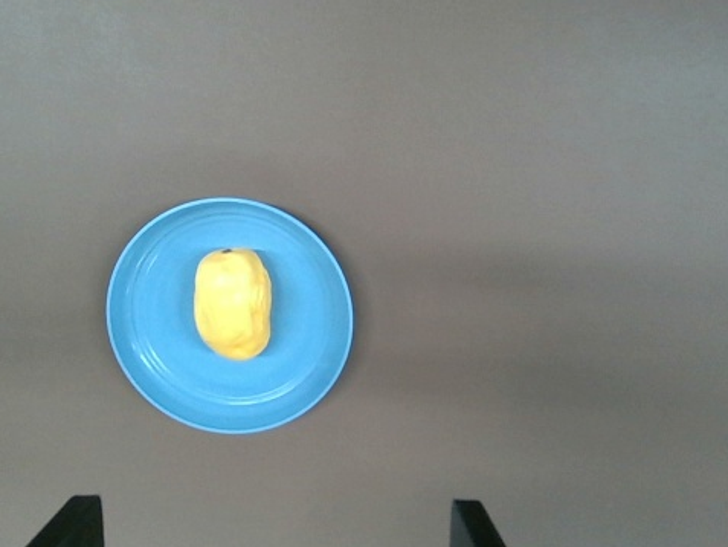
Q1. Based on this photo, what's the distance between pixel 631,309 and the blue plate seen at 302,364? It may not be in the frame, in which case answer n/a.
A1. 10.9 inches

